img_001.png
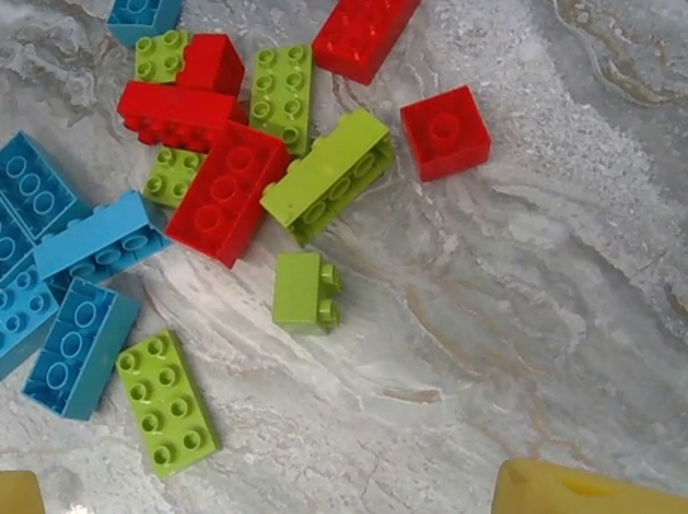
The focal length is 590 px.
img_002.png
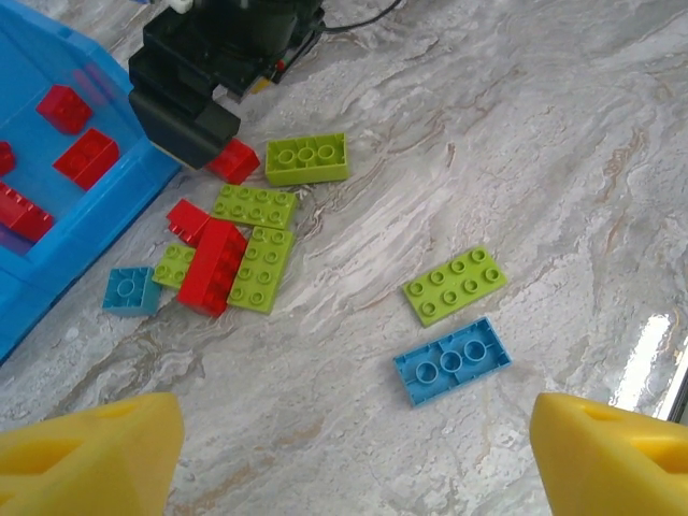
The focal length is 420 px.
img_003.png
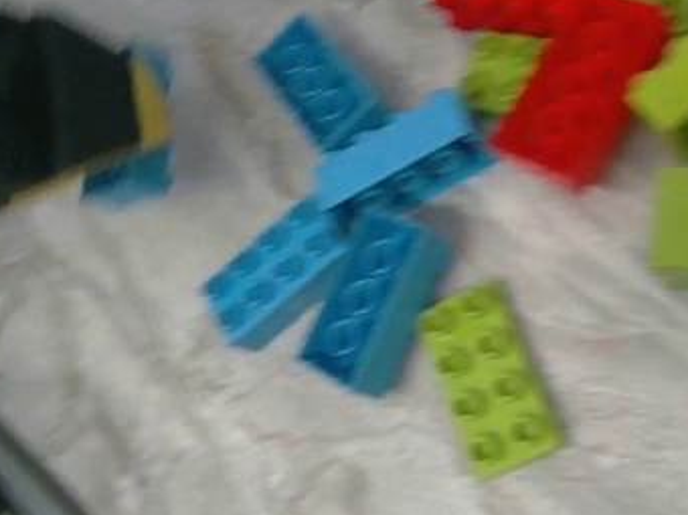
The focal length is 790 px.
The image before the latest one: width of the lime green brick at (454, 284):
3.3 centimeters
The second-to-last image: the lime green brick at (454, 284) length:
6.6 centimeters
